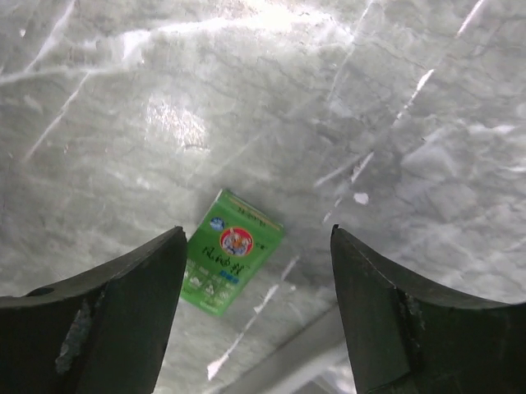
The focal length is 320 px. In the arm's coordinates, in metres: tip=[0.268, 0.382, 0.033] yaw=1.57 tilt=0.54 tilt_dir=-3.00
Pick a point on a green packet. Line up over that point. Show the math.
Green packet: pixel (236, 237)
Where the gripper would land: (257, 235)
Error right in the picture ≈ -0.008 m
Error up in the picture ≈ 0.002 m
Picture right, in the arm's axes = (cos(yaw), sin(yaw)) = (cos(1.57), sin(1.57)) = (0.001, 1.000)
Picture up, in the arm's axes = (-sin(yaw), cos(yaw)) = (-1.000, 0.001)
Move = error right × picture right + error up × picture up = -0.008 × (0.001, 1.000) + 0.002 × (-1.000, 0.001) = (-0.002, -0.008) m
Target = tip + move = (0.268, 0.382) + (-0.002, -0.008) = (0.266, 0.374) m
Distance to move = √((-0.002)² + (-0.008)²) = 0.008 m
Already lined up (within 0.02 m)? 0.008 < 0.02, so yes
